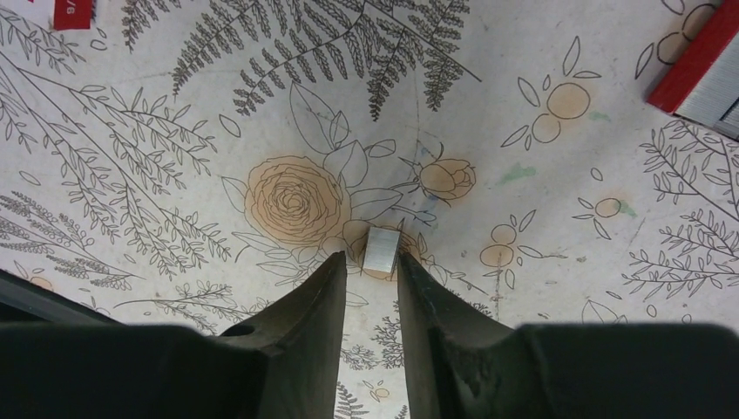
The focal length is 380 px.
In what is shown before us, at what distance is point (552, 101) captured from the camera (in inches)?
4.56

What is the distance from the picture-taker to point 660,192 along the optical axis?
0.128 m

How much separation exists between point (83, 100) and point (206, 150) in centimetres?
4.4

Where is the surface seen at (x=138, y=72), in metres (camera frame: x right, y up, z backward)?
(-0.077, 0.046, -0.123)

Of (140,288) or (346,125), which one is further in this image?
(140,288)

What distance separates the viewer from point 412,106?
0.395ft

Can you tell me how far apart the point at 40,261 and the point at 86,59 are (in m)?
0.105

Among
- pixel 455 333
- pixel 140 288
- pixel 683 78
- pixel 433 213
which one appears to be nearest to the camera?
pixel 455 333

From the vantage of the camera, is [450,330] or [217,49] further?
[217,49]

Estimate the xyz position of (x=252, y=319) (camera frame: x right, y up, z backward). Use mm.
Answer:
(-27, -23, -84)

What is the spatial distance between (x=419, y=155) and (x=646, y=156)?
2.90 inches

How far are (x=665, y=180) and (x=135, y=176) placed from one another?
0.623 feet

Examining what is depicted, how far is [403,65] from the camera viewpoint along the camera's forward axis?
0.375ft

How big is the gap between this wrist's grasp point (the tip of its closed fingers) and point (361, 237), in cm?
1.0

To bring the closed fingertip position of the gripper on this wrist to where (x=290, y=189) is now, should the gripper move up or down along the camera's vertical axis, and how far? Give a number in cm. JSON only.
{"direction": "up", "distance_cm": 2.7}

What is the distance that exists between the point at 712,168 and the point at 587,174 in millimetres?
39

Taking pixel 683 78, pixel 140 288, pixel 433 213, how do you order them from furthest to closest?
pixel 140 288 > pixel 433 213 > pixel 683 78

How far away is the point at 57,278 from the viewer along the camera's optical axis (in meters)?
0.175

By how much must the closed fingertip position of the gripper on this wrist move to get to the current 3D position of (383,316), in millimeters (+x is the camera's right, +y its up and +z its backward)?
(5, -28, -20)

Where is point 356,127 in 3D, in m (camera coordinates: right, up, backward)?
(-0.005, 0.029, -0.126)

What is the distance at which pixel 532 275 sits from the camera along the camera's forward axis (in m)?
0.150

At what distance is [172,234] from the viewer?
0.156 meters

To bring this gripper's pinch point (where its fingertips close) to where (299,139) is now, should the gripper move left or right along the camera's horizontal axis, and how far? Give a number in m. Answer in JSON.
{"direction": "left", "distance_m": 0.024}

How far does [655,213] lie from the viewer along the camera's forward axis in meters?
0.132

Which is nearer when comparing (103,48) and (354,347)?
(103,48)

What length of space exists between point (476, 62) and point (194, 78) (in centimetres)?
8.9

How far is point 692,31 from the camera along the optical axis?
0.103 meters
